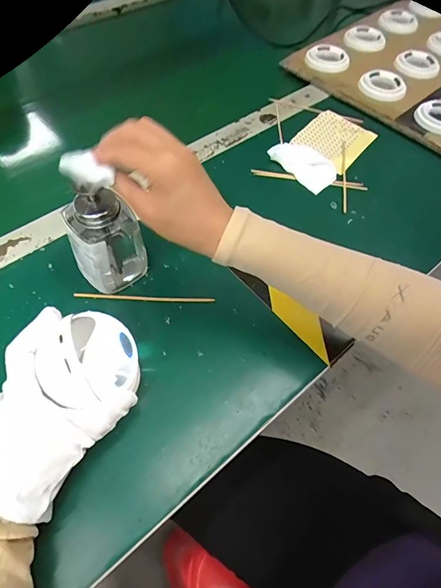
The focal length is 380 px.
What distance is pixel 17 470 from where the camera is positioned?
0.258 m

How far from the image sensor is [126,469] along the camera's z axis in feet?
1.031

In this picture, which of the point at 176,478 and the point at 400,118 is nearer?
the point at 176,478

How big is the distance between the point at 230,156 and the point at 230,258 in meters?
0.283

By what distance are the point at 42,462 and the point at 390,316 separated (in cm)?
27.2

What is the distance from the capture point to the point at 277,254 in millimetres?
300

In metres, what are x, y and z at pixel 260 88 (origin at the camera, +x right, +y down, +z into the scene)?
(0.077, -0.395, 0.740)

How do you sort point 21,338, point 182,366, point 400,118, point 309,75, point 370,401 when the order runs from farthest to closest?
point 370,401, point 309,75, point 400,118, point 182,366, point 21,338

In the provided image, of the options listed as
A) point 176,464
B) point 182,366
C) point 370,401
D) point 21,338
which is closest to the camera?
point 21,338

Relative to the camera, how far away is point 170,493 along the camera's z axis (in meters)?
0.306

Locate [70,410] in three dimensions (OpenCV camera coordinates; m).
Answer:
(-0.111, 0.086, 0.285)

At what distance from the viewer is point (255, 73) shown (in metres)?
0.732

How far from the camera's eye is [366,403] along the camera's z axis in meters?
1.144

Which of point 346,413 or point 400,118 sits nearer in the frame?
point 400,118

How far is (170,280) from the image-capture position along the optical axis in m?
0.414

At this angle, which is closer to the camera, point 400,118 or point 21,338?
point 21,338

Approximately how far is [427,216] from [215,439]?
2.146 ft

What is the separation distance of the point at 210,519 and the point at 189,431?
24.8 centimetres

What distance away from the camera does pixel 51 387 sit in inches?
11.34

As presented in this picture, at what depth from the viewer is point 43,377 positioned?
0.288 metres

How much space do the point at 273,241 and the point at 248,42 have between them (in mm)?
586

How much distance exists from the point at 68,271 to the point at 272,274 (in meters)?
0.227

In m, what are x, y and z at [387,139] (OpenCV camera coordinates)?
(0.282, -0.259, 0.646)
